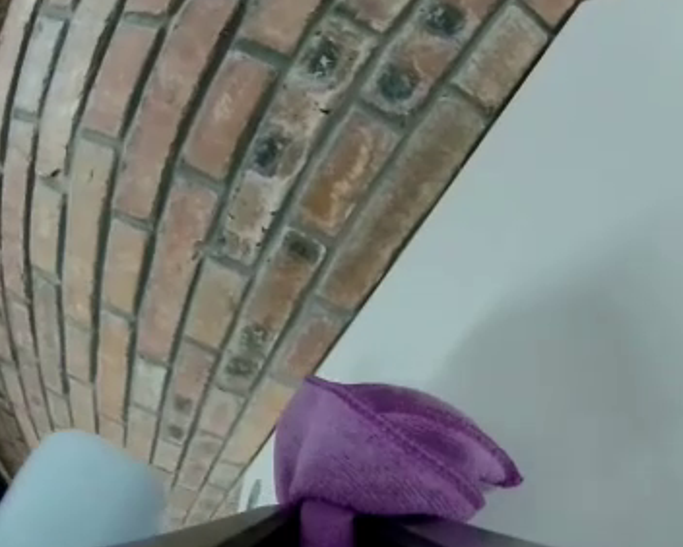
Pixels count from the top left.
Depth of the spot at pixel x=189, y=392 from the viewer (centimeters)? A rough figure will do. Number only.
37
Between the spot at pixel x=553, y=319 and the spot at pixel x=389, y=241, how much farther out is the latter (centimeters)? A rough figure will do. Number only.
17
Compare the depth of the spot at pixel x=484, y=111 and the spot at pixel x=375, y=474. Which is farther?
spot at pixel x=484, y=111
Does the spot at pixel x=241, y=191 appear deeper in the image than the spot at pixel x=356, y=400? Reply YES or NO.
YES
